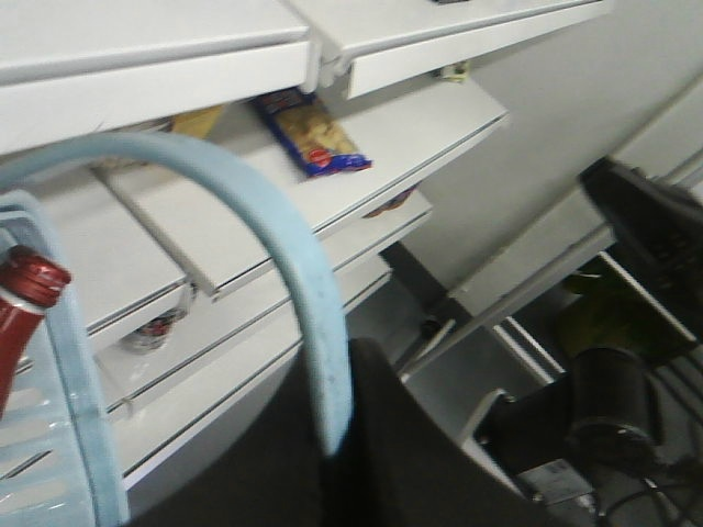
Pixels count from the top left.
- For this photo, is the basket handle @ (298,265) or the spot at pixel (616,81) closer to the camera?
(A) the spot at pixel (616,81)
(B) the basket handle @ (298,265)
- B
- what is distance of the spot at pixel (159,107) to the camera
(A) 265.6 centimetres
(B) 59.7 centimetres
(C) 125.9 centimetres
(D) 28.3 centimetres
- D
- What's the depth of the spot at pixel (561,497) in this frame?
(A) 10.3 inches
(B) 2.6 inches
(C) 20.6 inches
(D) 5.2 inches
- C
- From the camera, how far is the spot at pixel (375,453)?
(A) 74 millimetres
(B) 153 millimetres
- A
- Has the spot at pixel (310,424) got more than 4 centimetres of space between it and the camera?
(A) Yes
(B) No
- A
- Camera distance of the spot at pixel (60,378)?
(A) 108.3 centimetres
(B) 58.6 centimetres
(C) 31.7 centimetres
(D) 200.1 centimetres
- C
